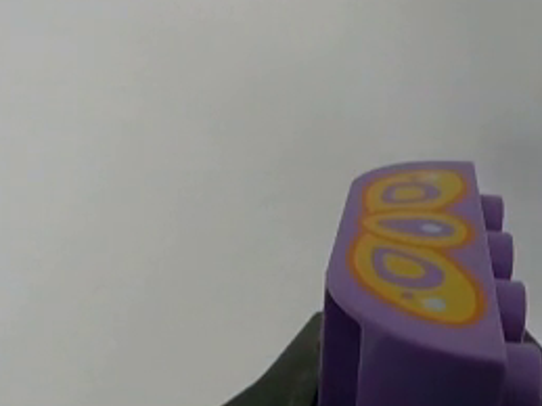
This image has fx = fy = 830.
**Along the viewing direction, how far away is point <373, 97> (metres)? Digits only.**
0.277

**Depth of point <423, 30> from the viewer (metres)? Digits only.**
0.263

**quick q: point <256, 327> under 0.7 m from the cam?**
yes

**How much more remote from the camera is point <88, 329> than point <532, 118> (metres)? Digits only.**
0.113

**Estimate how far from the lens point <492, 155> is. [metres] Digits only.**
0.262

